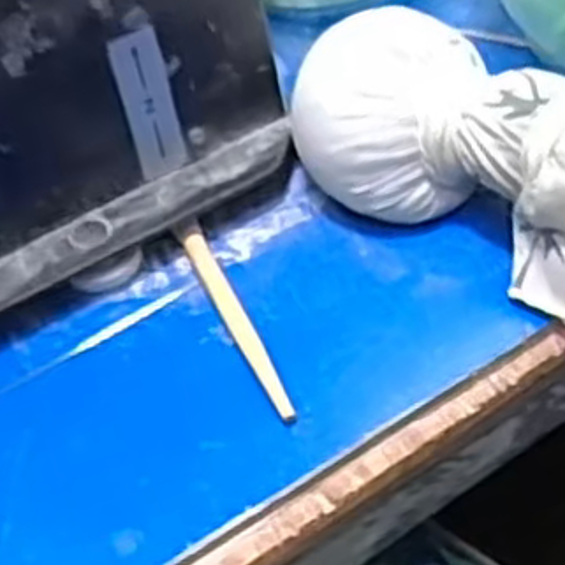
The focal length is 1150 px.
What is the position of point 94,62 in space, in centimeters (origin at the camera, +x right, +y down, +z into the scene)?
(-5.2, -6.1, 33.1)

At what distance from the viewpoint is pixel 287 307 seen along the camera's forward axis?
34.1 cm

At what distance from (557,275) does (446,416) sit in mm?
51

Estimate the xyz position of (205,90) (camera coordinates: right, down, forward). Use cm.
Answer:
(-2.3, -5.8, 35.9)

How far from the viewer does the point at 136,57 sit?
13.33 inches

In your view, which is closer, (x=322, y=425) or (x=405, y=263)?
(x=322, y=425)

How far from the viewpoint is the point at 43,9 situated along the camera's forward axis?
1.016ft

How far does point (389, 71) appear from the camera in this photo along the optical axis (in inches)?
13.59

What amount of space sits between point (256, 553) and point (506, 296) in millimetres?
103

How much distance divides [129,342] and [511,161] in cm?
12.3

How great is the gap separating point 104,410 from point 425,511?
0.320 ft

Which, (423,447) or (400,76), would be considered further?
(400,76)

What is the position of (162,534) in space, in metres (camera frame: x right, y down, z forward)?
(-0.030, 0.064, 0.297)

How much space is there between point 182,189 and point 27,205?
47 mm

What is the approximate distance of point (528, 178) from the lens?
31.7 cm

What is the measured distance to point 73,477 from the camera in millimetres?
314

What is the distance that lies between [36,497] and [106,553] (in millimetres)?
29

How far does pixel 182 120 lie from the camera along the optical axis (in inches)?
14.11

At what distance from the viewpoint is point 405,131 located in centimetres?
33.4

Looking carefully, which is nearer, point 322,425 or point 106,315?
point 322,425

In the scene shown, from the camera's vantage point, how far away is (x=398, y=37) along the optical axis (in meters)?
0.351
